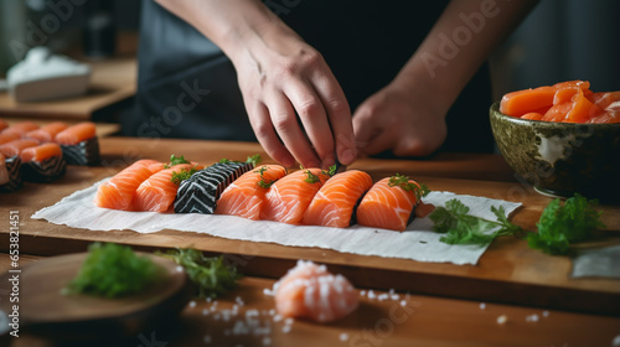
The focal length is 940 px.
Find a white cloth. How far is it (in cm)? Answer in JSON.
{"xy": [282, 232], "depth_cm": 82.3}
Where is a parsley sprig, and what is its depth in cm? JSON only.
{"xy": [470, 224], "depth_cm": 79.4}
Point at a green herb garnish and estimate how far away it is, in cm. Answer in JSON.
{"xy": [113, 272], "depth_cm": 65.0}
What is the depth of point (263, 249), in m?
0.78
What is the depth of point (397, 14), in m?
1.13
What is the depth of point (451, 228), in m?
0.81
